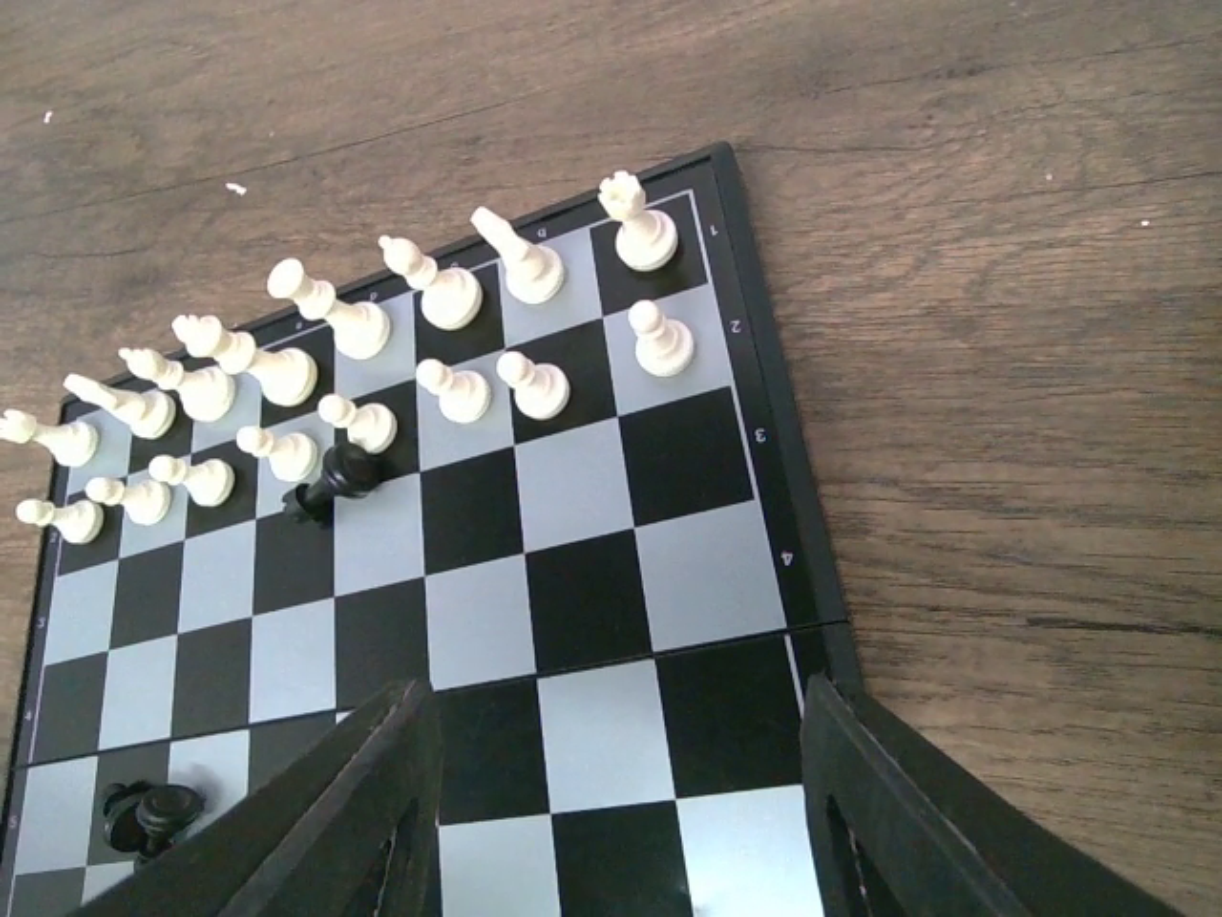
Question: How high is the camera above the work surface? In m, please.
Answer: 0.195 m

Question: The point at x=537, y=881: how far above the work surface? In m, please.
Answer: 0.017 m

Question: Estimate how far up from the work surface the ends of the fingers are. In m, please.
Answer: 0.100 m

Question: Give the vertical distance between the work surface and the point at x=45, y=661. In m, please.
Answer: 0.016 m

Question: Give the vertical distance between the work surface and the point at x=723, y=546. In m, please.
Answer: 0.016 m

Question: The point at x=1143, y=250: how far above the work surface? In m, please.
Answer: 0.000 m

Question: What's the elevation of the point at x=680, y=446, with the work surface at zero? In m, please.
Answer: 0.017 m

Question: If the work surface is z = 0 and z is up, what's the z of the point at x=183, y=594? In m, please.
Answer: 0.017 m

